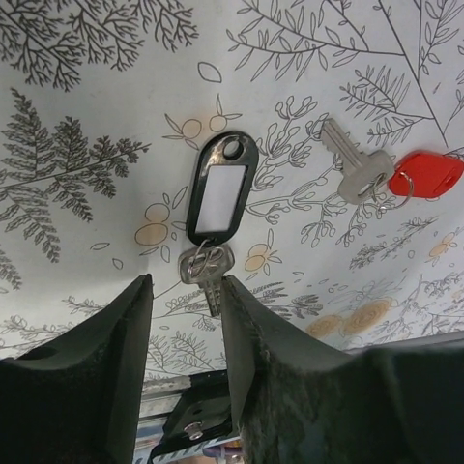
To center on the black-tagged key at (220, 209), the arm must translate right.
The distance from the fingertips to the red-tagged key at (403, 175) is eleven centimetres.
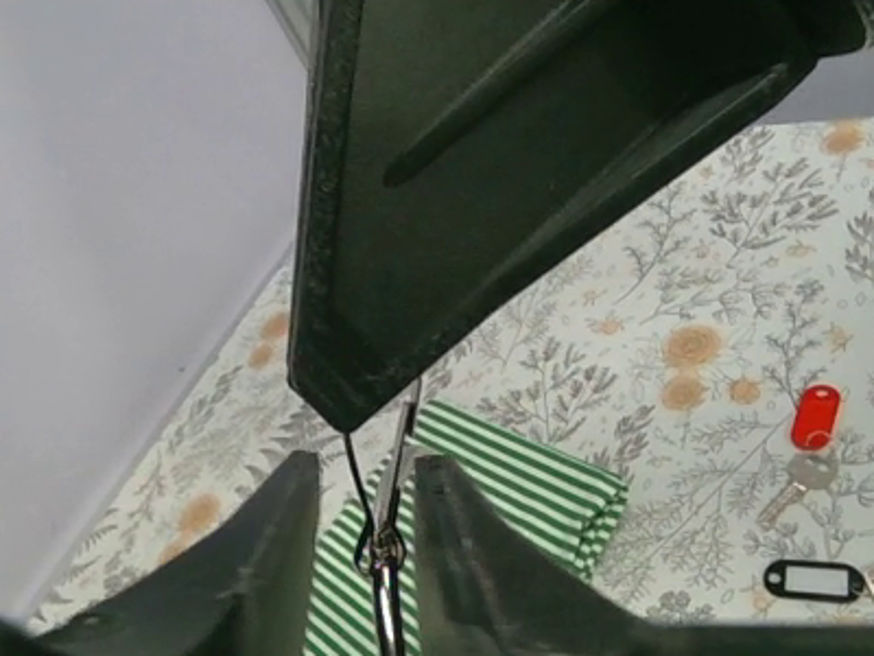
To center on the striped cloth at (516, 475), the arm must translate right.
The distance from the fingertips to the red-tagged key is forty-five centimetres.
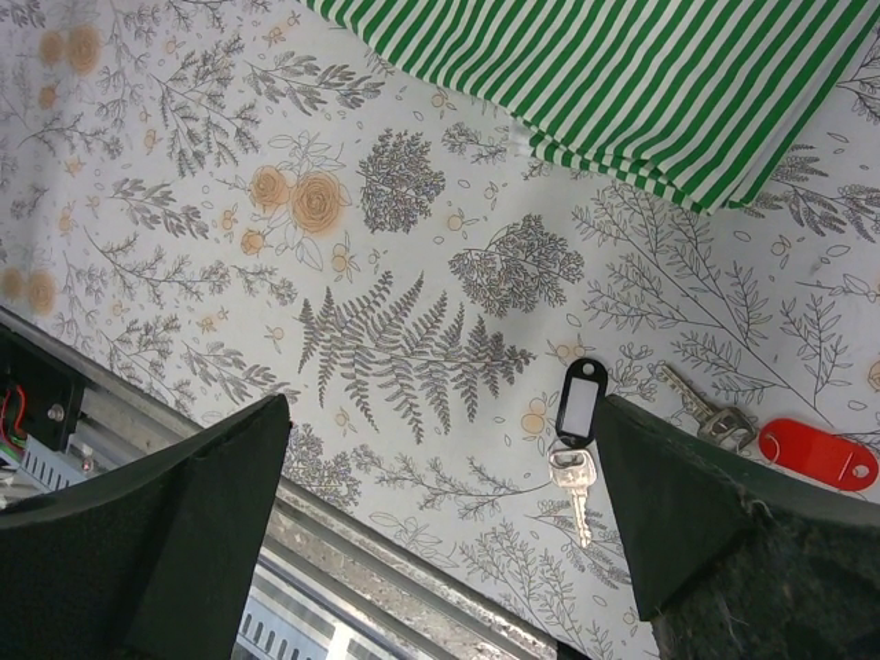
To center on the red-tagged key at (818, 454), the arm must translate right.
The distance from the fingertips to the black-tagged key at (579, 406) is sixteen centimetres.
